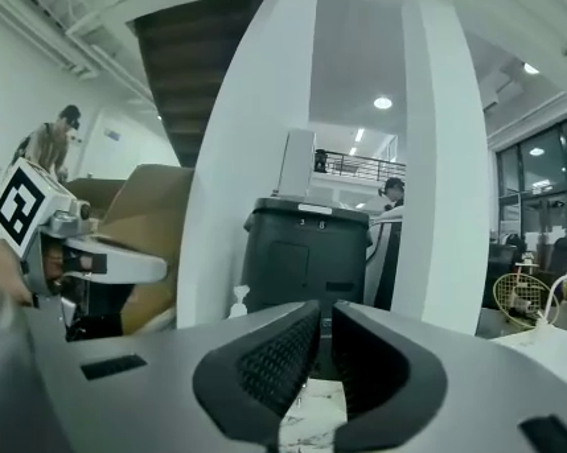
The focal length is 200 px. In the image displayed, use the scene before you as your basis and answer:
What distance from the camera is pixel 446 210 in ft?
1.41

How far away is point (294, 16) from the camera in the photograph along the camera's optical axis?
3.535 ft

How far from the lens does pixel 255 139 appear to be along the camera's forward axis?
44.29 inches

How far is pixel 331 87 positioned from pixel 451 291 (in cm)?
553.7

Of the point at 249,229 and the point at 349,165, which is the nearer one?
the point at 249,229

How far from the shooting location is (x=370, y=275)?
112.3 cm

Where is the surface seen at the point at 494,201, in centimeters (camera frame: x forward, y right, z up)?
(408.4, 660.0, 58.7)

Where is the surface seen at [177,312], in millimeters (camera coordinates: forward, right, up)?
(820, -457, -367)

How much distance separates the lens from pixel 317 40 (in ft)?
10.27

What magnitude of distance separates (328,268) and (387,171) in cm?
589.8

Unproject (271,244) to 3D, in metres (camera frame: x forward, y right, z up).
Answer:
(0.824, -0.049, -0.075)

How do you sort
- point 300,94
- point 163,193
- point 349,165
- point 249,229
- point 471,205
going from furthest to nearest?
point 349,165 > point 300,94 > point 249,229 > point 163,193 > point 471,205

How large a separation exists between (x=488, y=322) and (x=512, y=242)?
16.727ft

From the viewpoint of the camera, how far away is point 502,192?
383.8 centimetres

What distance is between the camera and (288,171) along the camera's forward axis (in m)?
1.87

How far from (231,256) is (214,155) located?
55.0cm

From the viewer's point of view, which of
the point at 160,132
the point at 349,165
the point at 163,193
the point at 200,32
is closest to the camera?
the point at 163,193

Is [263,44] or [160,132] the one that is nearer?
[263,44]

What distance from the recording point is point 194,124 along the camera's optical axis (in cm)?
198.0

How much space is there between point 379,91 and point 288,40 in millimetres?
4177

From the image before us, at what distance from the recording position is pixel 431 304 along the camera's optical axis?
43.9 cm

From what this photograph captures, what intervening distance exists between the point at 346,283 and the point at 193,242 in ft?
2.11

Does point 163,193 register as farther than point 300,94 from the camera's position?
No
